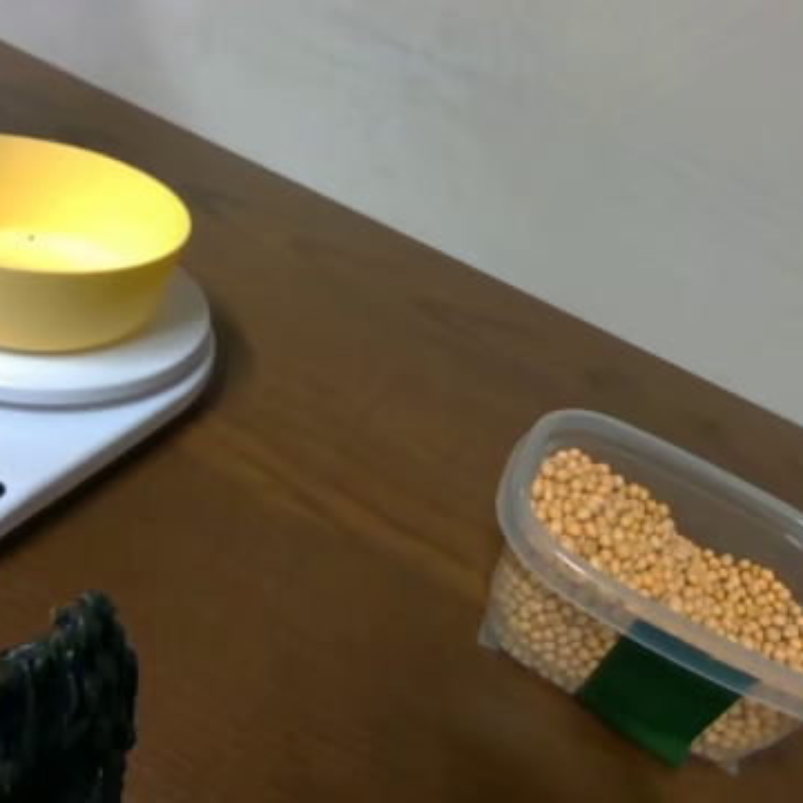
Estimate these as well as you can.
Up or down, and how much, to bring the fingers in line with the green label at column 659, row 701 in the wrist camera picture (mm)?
That's 141 mm down, gripper frame.
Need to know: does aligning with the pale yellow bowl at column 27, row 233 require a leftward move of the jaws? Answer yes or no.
Yes.
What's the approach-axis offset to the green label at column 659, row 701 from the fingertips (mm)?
The green label at column 659, row 701 is 124 mm ahead.
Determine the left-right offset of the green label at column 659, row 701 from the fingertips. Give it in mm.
That's 69 mm right.
